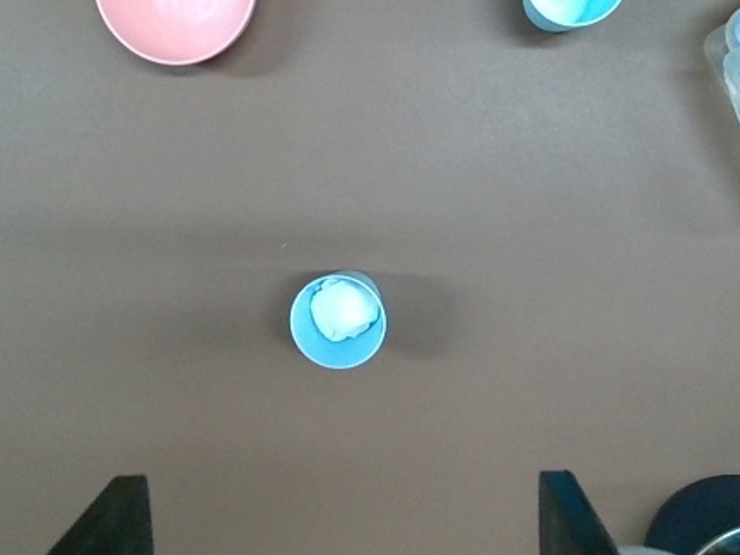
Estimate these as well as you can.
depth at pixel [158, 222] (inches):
24
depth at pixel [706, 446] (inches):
24
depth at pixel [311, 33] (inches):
22
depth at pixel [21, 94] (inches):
24
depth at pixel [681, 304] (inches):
23
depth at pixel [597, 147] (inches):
22
